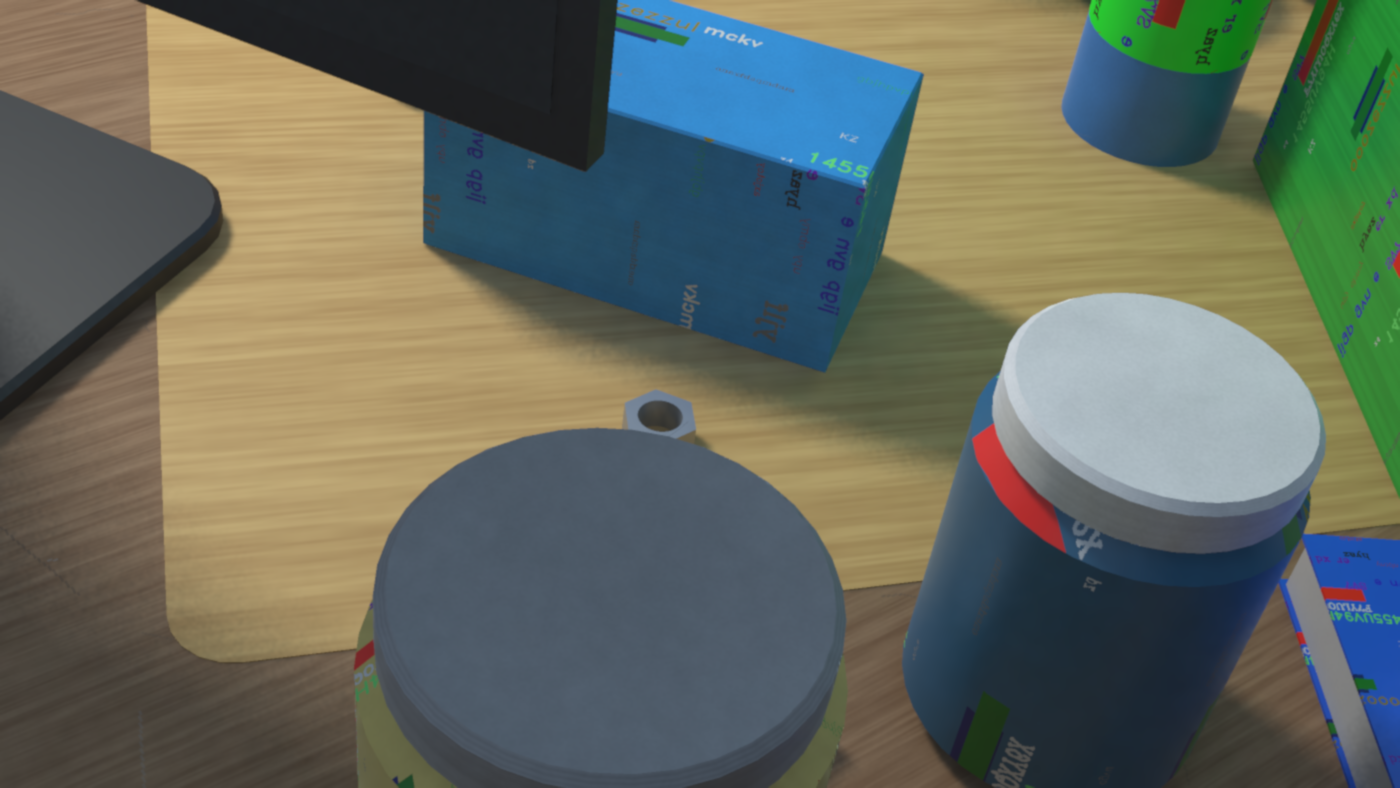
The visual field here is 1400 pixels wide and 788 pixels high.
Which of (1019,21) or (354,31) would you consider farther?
(1019,21)

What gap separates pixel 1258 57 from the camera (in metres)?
0.70

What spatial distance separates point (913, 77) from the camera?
20.50 inches

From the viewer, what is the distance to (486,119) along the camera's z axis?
14.23 inches

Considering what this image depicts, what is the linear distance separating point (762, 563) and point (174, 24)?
42.7 cm

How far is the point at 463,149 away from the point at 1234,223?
0.28 m

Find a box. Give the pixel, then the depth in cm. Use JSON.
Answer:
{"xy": [699, 183], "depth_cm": 49.5}

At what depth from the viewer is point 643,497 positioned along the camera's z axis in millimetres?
292

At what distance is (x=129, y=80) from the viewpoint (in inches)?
23.47

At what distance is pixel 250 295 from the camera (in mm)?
521

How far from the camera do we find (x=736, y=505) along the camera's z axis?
0.29m

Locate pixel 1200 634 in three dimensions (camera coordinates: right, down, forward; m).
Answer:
(0.107, 0.052, 0.369)

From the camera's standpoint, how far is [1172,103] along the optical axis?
0.61 metres

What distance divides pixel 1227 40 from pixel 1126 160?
57 millimetres

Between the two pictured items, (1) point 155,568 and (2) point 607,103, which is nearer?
(2) point 607,103

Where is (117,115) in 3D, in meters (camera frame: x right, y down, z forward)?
(-0.196, -0.094, 0.581)

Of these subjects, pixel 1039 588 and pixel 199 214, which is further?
pixel 199 214

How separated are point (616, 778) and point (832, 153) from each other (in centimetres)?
27.0
